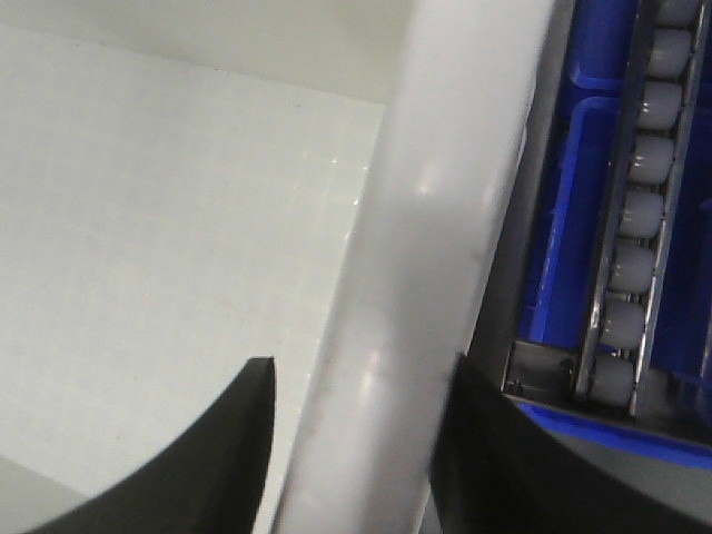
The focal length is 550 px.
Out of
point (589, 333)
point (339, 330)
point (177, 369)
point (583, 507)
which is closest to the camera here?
point (583, 507)

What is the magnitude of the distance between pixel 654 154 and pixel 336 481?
1.101 ft

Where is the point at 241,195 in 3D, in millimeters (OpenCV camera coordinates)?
(-62, -29, 301)

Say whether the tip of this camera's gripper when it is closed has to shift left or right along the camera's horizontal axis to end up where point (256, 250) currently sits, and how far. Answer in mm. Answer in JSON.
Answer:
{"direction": "left", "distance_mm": 53}

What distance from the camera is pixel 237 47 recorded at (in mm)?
275

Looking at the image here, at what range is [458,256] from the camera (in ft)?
0.285

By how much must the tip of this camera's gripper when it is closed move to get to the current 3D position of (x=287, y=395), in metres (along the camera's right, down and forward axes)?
(-0.036, 0.047, 0.171)

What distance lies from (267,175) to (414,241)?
219mm

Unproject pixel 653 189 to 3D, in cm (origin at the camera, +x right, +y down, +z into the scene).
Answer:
(18.6, -3.7, 34.8)

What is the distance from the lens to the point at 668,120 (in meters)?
0.351

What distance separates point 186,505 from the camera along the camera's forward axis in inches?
2.63

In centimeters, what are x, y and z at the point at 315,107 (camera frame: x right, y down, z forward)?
(-2.1, -7.5, 29.2)

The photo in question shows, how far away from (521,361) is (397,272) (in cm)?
29.5

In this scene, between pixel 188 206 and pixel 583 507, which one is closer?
pixel 583 507

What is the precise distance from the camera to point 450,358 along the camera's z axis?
92 mm

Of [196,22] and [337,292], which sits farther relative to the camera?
[196,22]

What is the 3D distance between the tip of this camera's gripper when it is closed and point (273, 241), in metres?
0.184

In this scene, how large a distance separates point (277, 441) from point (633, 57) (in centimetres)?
33.8

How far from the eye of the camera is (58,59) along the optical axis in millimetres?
338

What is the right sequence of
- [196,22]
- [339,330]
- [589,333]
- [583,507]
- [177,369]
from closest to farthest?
[583,507]
[339,330]
[196,22]
[177,369]
[589,333]

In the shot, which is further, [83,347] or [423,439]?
[83,347]

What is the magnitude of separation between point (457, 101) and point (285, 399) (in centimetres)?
22.6

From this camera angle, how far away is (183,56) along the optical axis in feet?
1.007

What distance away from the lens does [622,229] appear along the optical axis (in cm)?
34.6

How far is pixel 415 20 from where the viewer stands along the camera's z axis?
0.286 feet

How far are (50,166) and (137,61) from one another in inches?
3.26

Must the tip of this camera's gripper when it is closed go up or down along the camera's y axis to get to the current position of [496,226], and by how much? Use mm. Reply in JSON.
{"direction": "up", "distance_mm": 34}
